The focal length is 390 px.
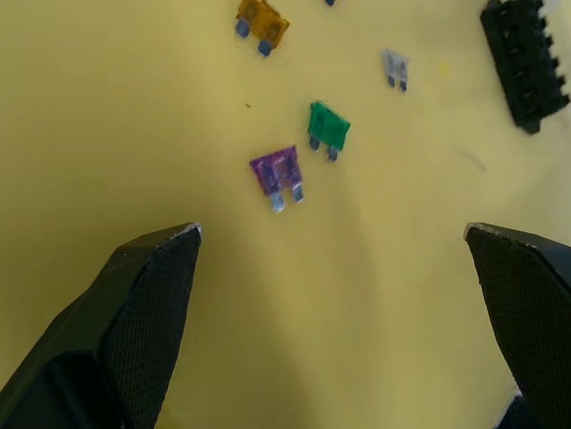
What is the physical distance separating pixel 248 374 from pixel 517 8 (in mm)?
311

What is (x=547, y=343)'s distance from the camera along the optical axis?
6.8 cm

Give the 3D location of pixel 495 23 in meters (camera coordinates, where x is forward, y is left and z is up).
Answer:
(0.283, -0.158, 0.144)

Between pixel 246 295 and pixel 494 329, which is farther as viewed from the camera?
pixel 246 295

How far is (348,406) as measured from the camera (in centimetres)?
13.5

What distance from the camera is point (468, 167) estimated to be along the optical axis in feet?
0.753

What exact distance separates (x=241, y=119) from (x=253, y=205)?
0.097 feet

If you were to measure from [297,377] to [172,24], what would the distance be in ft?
0.387

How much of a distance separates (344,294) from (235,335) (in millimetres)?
49

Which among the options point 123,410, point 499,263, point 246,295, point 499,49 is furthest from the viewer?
point 499,49

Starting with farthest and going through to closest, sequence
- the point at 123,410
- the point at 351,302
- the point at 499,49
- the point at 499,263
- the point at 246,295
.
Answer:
the point at 499,49, the point at 351,302, the point at 246,295, the point at 499,263, the point at 123,410

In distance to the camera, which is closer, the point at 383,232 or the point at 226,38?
the point at 226,38

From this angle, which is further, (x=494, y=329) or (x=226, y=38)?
(x=226, y=38)

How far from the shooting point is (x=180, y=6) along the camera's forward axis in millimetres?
124

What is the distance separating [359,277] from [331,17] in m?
0.115

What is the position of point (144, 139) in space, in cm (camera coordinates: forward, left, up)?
(10.9, 3.9, 2.1)

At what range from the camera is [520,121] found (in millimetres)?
288

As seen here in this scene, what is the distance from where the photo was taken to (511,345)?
0.262 ft

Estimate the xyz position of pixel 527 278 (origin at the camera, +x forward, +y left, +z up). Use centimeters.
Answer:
(7.4, -4.7, -1.2)

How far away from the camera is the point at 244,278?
119 millimetres

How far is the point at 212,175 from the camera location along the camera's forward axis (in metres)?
0.120

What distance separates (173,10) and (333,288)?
0.108 m

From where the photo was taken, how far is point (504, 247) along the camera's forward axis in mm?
83
